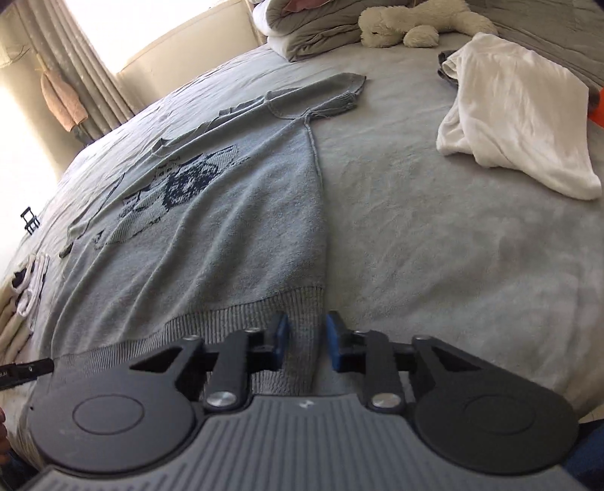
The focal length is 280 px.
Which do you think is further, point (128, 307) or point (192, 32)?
point (192, 32)

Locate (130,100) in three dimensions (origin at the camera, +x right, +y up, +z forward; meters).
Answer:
(-1.602, 1.383, 1.941)

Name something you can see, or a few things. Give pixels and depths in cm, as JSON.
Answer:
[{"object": "crumpled white garment", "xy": [517, 113], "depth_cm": 17.7}, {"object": "sweater", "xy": [227, 234], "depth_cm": 22.6}]

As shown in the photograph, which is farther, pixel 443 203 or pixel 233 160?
pixel 233 160

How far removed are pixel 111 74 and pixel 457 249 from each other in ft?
9.333

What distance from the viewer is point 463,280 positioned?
14.2 centimetres

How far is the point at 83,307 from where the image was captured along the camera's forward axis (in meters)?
0.257

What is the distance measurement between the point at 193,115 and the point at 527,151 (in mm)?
711

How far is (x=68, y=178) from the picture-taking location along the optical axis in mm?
1101

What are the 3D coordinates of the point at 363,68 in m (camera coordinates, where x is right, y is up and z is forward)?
(0.107, 0.328, 0.423)

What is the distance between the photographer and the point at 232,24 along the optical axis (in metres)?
1.771

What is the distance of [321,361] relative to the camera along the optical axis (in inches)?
5.12

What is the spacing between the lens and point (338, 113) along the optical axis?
0.334m

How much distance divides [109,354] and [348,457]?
0.804 ft

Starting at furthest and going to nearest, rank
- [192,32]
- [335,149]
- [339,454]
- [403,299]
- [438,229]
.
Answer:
[192,32], [335,149], [438,229], [403,299], [339,454]

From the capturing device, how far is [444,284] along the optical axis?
14.5 centimetres

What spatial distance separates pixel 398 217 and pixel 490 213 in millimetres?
68

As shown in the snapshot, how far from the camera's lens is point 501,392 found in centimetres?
4.9
